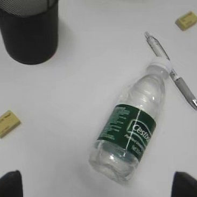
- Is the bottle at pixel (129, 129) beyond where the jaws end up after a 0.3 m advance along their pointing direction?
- No
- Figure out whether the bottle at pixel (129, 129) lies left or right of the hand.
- Right
